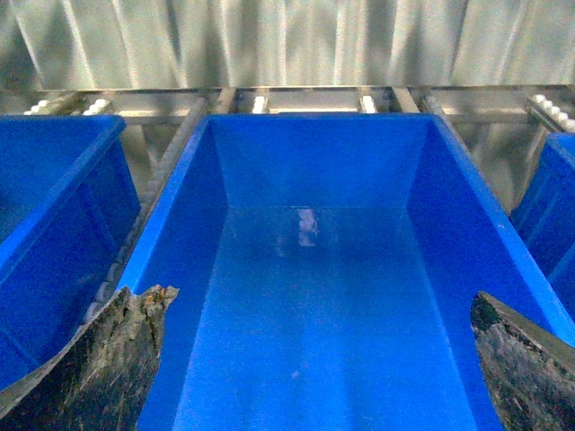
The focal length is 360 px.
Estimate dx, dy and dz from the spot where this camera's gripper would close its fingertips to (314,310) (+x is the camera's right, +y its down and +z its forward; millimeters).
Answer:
(28, 101, 388)

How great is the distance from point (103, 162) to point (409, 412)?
51.0 cm

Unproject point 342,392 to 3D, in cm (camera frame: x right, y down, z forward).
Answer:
(6.1, 19.3, 39.8)

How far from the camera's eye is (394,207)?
0.655 meters

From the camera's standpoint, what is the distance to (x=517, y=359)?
3.18 inches

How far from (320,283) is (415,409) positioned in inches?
8.05

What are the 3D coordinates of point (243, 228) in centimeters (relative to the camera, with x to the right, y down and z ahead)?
(-7.6, 1.5, 62.3)

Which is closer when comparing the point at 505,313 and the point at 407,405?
the point at 505,313

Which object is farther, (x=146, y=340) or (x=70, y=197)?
(x=70, y=197)

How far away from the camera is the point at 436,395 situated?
38.9 cm

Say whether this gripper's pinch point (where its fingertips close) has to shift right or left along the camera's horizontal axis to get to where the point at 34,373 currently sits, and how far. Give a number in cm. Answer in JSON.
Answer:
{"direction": "left", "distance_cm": 5.7}

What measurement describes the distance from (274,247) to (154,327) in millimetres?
496

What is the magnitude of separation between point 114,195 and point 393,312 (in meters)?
0.443

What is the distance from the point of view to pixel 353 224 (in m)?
0.630

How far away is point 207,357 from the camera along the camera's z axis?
0.431 meters

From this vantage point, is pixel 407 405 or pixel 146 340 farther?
pixel 407 405

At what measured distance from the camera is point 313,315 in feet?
1.581

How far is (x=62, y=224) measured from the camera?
421 millimetres

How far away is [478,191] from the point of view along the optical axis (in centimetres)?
40.8

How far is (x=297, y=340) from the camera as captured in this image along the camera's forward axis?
1.483ft

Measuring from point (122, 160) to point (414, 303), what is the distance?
494 millimetres

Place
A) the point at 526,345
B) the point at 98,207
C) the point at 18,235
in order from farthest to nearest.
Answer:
the point at 98,207
the point at 18,235
the point at 526,345

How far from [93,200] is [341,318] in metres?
0.373

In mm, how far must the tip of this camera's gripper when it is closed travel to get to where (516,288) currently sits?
285

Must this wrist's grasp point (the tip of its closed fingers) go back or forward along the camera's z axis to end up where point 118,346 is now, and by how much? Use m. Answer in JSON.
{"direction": "back", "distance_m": 0.023}

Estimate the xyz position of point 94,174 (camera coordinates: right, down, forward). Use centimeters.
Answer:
(-26.8, -6.3, 49.3)

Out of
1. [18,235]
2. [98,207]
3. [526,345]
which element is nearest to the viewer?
[526,345]
